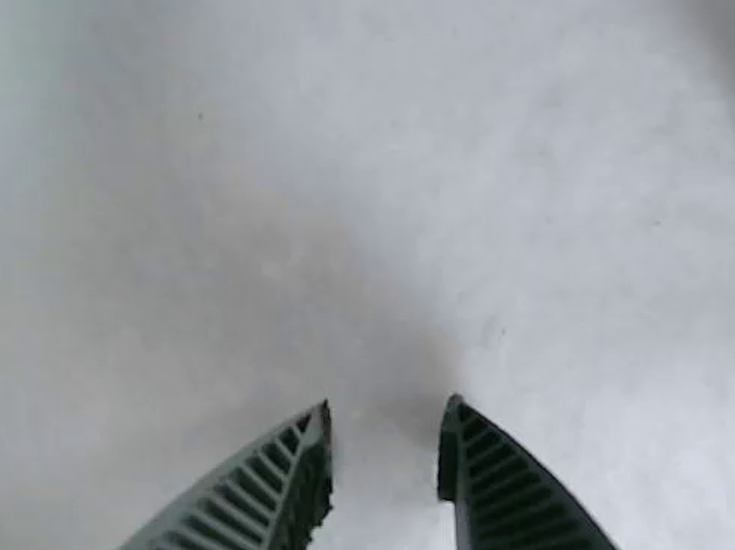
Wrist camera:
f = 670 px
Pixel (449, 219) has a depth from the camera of 13 centimetres.
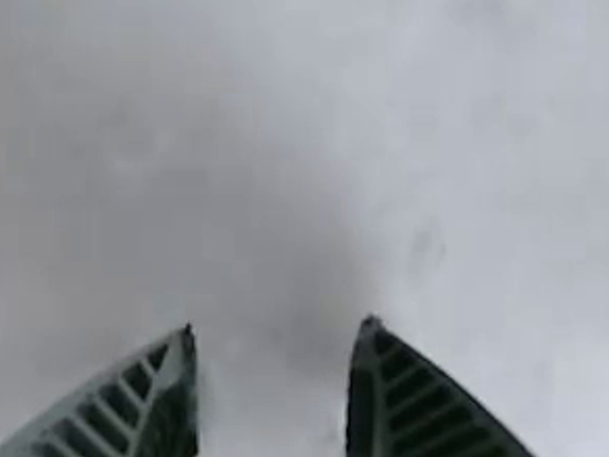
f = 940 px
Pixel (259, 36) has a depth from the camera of 13 centimetres.
